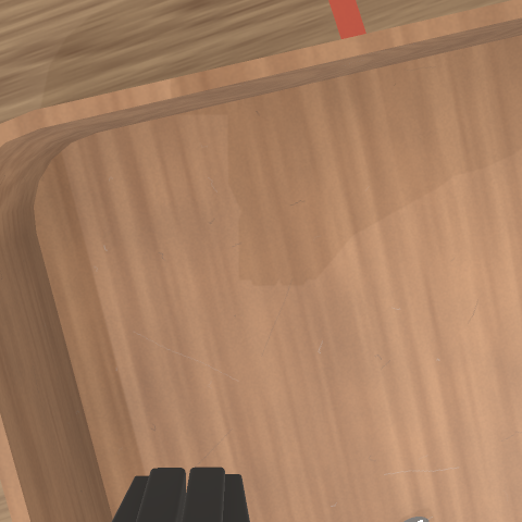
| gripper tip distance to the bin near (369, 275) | 10.9 centimetres. |
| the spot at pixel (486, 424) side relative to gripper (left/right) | Right. |
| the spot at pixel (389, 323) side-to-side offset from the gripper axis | Right 5.0 centimetres. |
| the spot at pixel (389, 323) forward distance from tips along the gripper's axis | 9.6 centimetres. |
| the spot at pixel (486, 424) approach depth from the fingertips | 9.6 centimetres. |
